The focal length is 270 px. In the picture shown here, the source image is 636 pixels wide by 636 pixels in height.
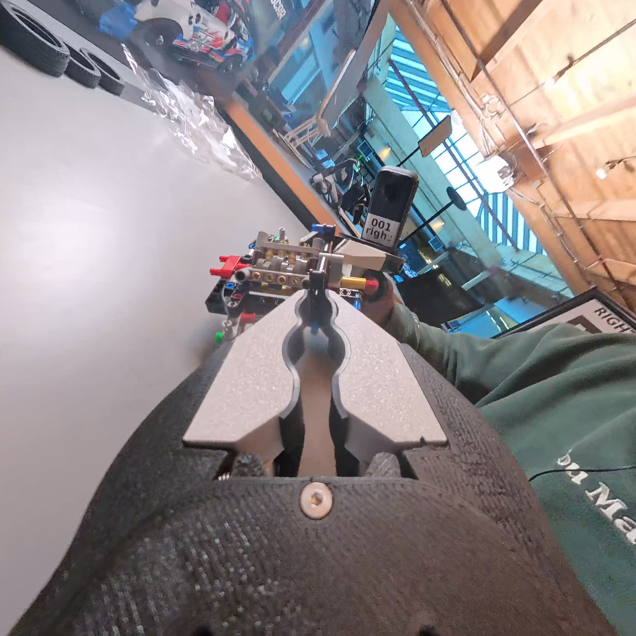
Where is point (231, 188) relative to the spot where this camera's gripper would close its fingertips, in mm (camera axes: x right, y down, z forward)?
(-141, -197, 283)

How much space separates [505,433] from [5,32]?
580 mm

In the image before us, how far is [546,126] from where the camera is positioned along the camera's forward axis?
11.946ft

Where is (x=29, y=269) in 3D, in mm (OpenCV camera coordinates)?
(-139, -24, 129)

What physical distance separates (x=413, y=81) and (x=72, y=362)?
6.867 metres

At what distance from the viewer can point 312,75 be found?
11.990 ft

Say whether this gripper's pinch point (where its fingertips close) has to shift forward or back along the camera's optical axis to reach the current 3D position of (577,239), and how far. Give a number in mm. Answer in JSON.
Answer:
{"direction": "forward", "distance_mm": 4163}

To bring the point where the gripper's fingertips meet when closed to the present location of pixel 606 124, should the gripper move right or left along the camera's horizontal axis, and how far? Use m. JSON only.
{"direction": "right", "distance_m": 2.978}

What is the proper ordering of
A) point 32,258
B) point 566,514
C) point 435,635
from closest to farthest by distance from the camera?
point 435,635
point 32,258
point 566,514

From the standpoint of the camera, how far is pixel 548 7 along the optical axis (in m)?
2.526

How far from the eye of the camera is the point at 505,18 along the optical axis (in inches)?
120.25

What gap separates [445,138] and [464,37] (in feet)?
7.544

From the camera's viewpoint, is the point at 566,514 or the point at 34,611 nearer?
the point at 34,611

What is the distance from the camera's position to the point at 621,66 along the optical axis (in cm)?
252.4

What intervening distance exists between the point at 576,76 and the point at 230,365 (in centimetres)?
481.9

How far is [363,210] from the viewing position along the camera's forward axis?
930 mm

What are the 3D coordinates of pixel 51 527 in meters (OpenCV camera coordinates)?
(-0.087, 0.068, 0.087)

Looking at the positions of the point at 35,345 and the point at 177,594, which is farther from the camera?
the point at 35,345

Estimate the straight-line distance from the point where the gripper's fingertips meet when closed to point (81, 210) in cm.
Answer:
16.5

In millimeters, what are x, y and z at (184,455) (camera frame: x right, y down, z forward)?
(-31, 32, 61)

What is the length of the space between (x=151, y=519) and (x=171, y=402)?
1.21 inches

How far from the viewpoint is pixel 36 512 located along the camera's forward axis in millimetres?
86

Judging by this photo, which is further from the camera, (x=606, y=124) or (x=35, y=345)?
(x=606, y=124)

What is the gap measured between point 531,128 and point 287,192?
196.64 inches

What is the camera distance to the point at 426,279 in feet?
4.358

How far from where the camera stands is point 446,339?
0.403 m

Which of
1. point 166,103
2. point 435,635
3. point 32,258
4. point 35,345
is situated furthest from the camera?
point 166,103
